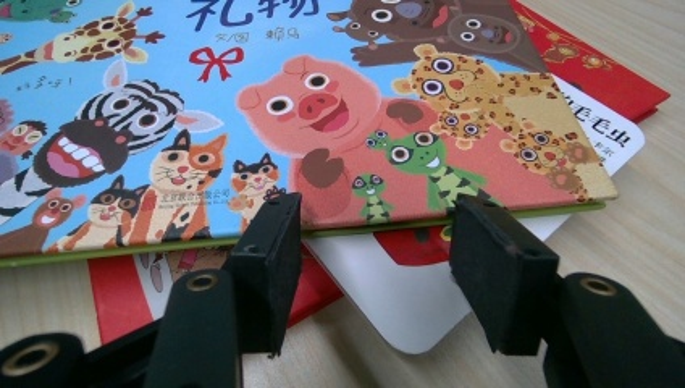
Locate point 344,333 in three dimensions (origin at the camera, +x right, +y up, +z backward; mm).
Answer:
(1, -47, -118)

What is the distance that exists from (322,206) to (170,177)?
1.82 inches

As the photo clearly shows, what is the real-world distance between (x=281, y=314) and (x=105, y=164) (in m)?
0.07

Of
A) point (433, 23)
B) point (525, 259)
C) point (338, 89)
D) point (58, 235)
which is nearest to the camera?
point (525, 259)

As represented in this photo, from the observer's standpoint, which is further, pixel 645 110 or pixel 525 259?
pixel 645 110

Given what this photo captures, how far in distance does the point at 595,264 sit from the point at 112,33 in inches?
8.63

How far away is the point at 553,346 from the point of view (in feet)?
0.20

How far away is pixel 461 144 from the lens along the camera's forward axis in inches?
4.10

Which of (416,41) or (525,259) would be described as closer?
(525,259)

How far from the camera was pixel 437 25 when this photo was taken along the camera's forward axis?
14.5cm

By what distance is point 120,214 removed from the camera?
0.10 metres

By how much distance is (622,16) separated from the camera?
206mm

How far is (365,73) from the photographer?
0.13 m

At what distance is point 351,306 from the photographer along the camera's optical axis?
4.83 inches

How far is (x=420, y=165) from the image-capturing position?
10.2 centimetres

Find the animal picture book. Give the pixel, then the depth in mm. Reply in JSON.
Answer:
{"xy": [307, 104], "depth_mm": 117}

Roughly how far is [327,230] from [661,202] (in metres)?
0.14

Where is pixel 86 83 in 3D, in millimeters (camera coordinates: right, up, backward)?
(-97, 42, -132)
